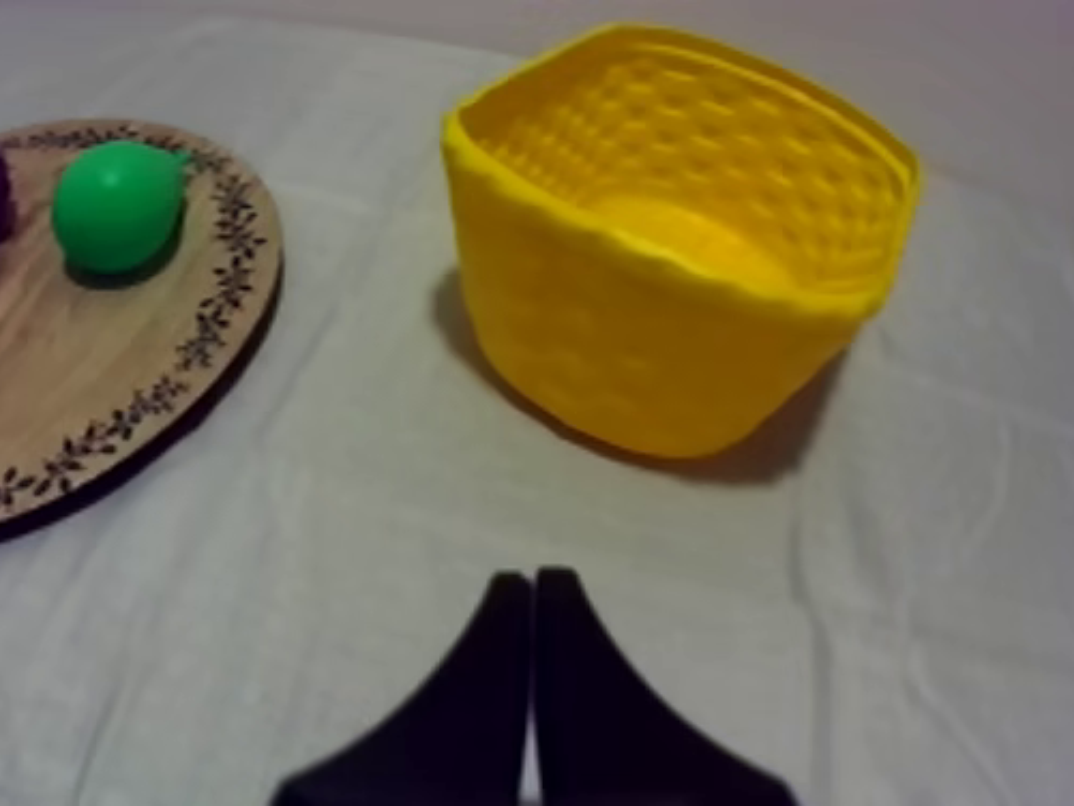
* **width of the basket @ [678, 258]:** 0.161 meters
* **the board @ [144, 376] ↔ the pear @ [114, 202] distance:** 0.085 meters
